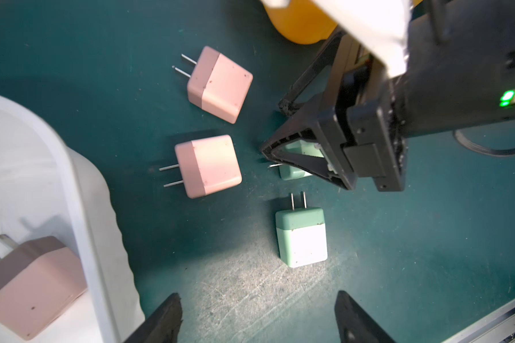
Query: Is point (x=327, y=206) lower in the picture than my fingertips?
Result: no
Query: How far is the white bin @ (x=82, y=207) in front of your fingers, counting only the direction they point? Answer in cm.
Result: 1.6
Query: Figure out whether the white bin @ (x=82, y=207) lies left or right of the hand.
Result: left
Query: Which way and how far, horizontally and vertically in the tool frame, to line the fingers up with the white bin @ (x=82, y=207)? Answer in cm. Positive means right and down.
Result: (-8.6, -3.5)
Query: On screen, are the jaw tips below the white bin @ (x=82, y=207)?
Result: yes
